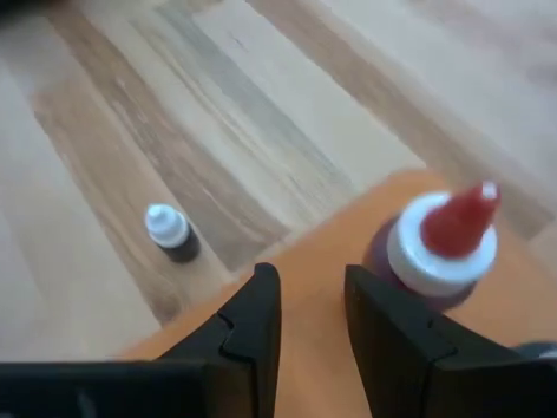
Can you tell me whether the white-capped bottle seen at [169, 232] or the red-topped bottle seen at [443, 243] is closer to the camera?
the red-topped bottle

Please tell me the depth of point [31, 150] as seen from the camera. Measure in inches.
about 9.6 inches

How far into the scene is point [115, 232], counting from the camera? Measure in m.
about 0.217 metres

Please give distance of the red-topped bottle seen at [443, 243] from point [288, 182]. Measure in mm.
about 135 millimetres

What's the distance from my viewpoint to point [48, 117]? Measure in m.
about 0.254 metres

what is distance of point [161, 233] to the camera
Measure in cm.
about 17.5 centimetres

